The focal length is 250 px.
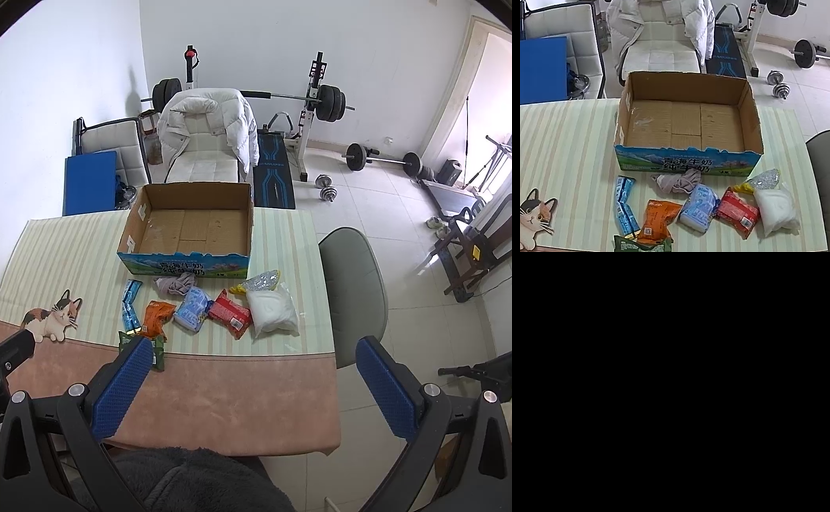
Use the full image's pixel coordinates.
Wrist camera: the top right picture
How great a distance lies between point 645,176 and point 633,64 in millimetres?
902

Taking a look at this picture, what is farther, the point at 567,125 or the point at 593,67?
the point at 593,67

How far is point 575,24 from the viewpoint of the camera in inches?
43.56

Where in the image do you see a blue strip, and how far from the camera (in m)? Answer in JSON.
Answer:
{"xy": [624, 205], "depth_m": 0.527}

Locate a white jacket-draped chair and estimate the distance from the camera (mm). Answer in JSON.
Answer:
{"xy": [663, 25], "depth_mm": 1459}

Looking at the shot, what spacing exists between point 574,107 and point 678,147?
34.8cm

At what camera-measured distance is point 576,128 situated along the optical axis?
69.3 cm

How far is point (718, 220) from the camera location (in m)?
0.548

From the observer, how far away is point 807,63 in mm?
2149

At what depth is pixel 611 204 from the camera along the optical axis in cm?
55.3

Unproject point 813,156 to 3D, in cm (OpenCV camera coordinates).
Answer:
(42.2, 7.1, 68.9)

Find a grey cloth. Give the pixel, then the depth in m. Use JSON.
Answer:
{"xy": [680, 181], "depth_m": 0.564}

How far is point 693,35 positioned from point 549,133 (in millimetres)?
1036

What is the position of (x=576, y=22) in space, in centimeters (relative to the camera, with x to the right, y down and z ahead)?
(-45.6, -52.4, 110.3)

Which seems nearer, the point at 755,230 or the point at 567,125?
the point at 755,230

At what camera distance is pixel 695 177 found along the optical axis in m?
0.575

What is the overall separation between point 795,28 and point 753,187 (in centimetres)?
233.7

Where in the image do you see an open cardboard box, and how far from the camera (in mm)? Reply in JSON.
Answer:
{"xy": [688, 121], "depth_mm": 724}

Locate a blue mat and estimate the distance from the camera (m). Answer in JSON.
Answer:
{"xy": [535, 71], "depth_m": 1.042}

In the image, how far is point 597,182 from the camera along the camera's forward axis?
1.929ft

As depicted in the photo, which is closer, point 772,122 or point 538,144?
point 538,144

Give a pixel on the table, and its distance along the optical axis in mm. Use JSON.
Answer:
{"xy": [531, 158], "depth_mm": 621}

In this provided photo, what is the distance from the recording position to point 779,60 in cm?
227.3
